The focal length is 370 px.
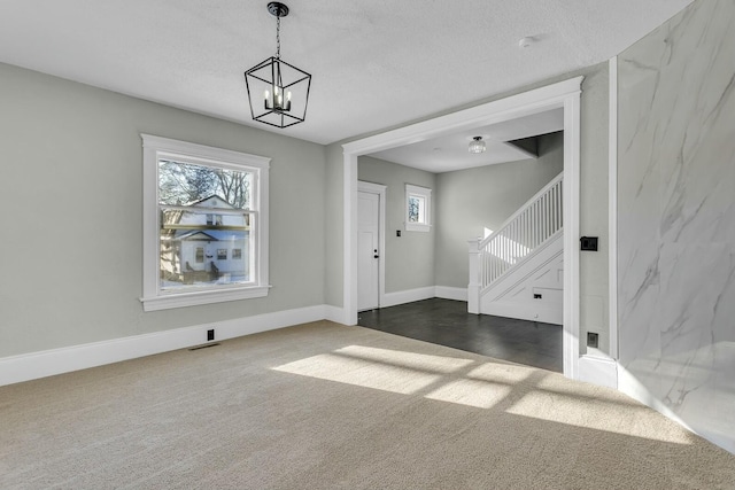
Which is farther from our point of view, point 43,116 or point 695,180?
point 43,116

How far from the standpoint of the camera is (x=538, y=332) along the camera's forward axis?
4.73 meters

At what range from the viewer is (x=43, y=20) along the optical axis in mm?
2408

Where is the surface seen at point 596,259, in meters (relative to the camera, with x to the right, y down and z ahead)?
(1.87, 0.12, 3.00)

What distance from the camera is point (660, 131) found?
248cm

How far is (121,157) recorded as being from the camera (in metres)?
3.59

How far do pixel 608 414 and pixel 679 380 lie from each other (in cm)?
48

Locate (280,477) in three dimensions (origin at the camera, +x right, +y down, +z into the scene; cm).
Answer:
(-43, 115, 181)

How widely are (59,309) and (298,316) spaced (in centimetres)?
260

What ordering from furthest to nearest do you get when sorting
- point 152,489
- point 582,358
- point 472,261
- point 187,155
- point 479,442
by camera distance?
1. point 472,261
2. point 187,155
3. point 582,358
4. point 479,442
5. point 152,489

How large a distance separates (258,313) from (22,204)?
99.1 inches

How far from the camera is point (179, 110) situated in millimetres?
3998

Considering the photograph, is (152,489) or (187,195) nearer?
(152,489)

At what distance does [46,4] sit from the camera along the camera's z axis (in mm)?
2242

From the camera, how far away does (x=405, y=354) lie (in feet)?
12.5

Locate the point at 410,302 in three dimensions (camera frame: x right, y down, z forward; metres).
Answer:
(0.83, 1.11, 7.09)

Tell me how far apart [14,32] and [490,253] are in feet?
19.0

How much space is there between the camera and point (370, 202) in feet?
21.1

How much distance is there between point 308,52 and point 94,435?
293 centimetres

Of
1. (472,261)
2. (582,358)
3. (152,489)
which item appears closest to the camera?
(152,489)

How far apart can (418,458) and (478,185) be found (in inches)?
237

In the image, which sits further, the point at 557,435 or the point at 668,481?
the point at 557,435

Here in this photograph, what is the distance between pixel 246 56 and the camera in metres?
2.86
